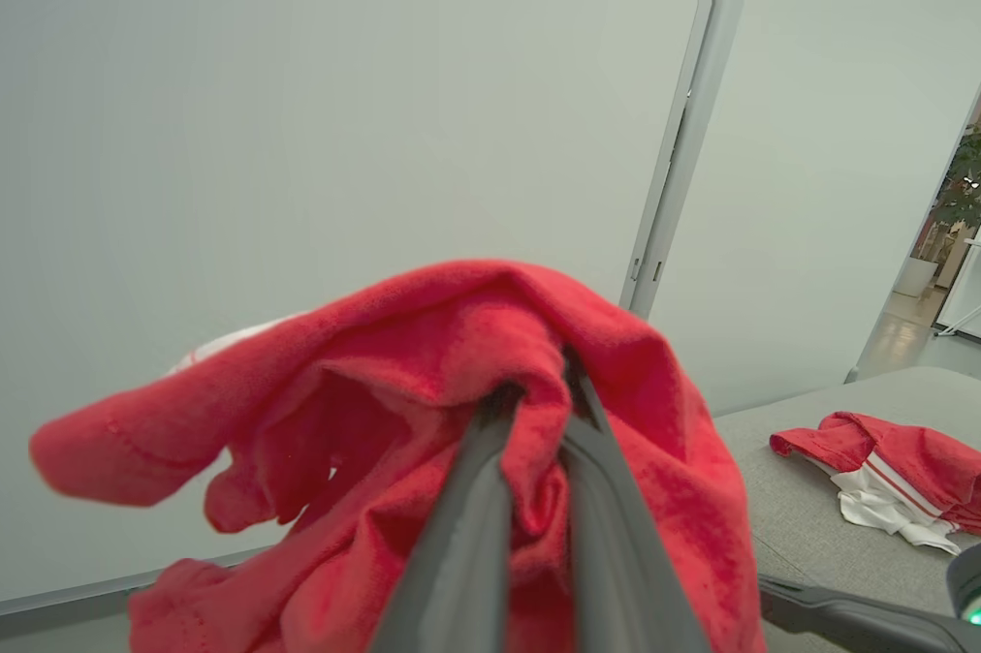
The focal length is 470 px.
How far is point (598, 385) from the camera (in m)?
0.095
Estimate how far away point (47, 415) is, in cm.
43.1
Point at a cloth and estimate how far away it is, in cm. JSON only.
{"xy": [923, 485], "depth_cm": 42.0}
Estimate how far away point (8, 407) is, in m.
0.412
